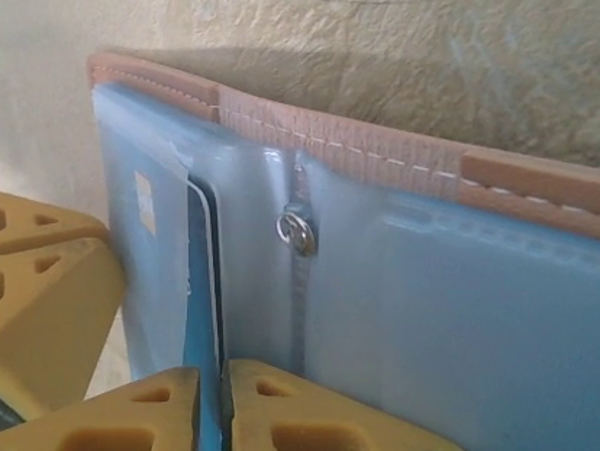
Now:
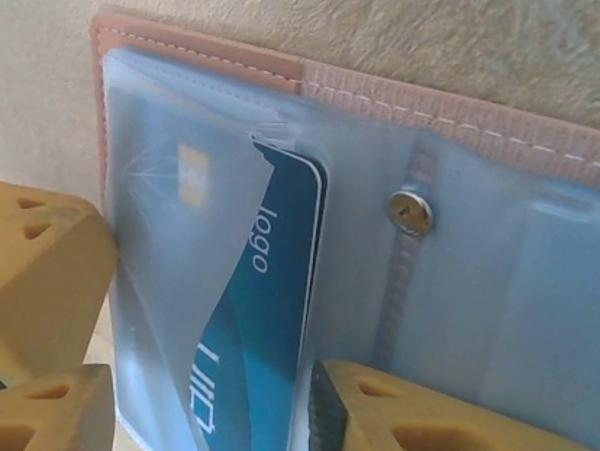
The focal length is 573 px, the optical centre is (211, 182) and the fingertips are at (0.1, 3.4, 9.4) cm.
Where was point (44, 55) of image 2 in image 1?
[72, 99]
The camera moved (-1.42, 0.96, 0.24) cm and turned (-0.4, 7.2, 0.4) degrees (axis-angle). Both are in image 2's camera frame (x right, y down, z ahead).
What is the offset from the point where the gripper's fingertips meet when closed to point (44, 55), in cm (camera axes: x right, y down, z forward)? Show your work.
In image 1: (72, 99)
Lens distortion: small
Without the rotation = (72, 99) rotated by (0.4, -7.2, -0.4) degrees = (-8, 93)
Shift in x = -8 − 44 = -52 px
Pixels from centre = -8 − 211 = -219 px
Depth = (focal length × move right − pixels from centre × move ahead) / shift = (573 × (-1.42) − (-219) × 0.24) / (-52) = (-813.66 − (-52.56)) / (-52) = -761.1 / (-52) = 14.6 cm
Right of the camera = (x − centre x) × depth / focal length = (44 − 211) × 14.6 / 573 = -4.3 cm
Down from the camera = (y − centre y) × depth / focal length = (55 − 182) × 14.6 / 573 = -3.2 cm
From the fingertips = (right, down, depth) − fingertips = (-4.3, -3.2, 14.6) − (0.1, 3.4, 9.4) = (-4.4, -6.6, 5.2) cm
Is that point where the fingertips would close? no
